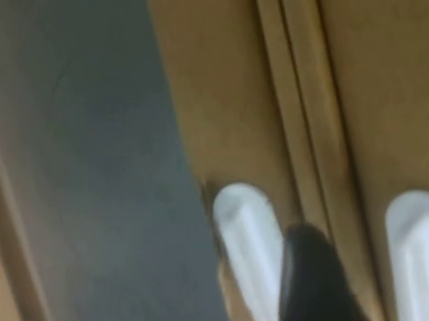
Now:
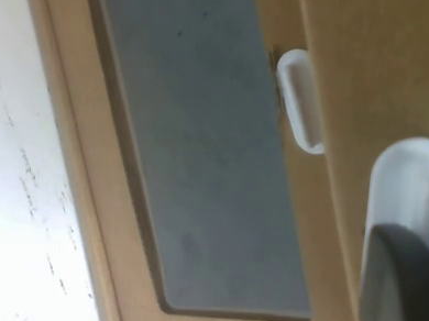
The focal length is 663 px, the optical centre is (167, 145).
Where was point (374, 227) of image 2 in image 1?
moved
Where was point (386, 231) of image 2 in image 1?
on the gripper
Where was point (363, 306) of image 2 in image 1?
on the gripper
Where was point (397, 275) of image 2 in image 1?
on the gripper
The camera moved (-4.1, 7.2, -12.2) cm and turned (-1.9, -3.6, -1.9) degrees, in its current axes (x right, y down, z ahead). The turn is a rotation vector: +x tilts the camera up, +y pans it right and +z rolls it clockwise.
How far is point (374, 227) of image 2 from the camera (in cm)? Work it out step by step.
Match in image 1: it moved, so can't triangulate
Depth ≈ 11.6 cm
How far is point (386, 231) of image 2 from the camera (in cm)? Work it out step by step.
Match in image 1: it moves with the camera, so can't triangulate
Depth ≈ 11.1 cm
